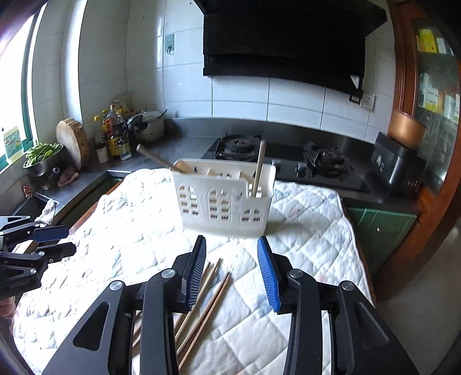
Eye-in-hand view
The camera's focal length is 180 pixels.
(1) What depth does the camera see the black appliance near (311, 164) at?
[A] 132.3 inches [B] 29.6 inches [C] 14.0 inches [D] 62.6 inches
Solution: B
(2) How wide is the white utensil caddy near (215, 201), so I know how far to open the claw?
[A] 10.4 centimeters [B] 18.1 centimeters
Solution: B
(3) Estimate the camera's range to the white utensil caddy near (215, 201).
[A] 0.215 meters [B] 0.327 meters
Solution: B
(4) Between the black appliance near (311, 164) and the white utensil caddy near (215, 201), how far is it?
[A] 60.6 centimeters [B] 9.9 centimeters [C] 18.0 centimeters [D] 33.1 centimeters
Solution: A
